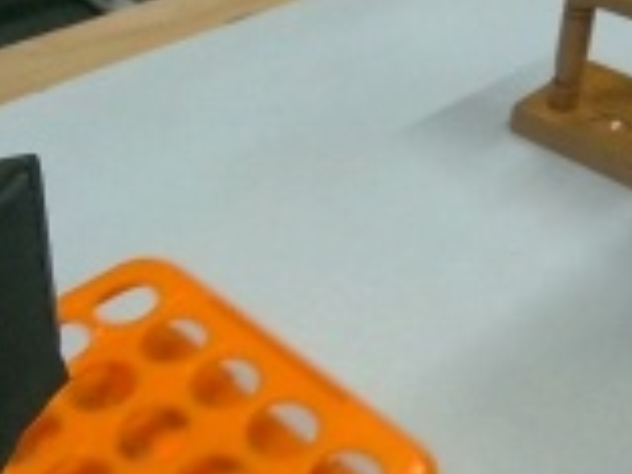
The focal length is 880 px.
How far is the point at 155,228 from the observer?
1.205 ft

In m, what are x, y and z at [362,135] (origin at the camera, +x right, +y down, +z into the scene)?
(0.023, -0.049, 0.418)

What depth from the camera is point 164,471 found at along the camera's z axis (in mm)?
218

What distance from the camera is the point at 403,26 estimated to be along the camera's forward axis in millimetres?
512

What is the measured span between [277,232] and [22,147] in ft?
0.443

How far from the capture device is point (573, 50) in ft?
1.263

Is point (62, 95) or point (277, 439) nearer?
point (277, 439)

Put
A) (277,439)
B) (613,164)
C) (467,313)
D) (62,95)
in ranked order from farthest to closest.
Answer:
(62,95)
(613,164)
(467,313)
(277,439)

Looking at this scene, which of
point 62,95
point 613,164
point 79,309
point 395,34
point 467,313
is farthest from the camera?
point 395,34

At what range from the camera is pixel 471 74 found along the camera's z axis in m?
0.464

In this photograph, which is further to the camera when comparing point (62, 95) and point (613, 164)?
point (62, 95)

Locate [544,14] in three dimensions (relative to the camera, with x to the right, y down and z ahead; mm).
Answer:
(142, -138, 524)

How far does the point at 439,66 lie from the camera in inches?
18.61

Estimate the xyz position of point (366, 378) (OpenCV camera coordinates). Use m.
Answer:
(0.018, 0.047, 0.301)

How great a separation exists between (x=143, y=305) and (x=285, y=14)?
25.4 centimetres

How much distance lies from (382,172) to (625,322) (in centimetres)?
12.8

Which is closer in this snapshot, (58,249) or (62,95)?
(58,249)

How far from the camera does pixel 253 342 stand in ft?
0.816

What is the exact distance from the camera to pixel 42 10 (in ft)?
6.428

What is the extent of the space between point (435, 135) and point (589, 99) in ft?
0.252

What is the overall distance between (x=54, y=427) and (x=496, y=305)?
16.5 centimetres

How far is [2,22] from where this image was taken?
1.912m

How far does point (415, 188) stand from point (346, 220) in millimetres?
37
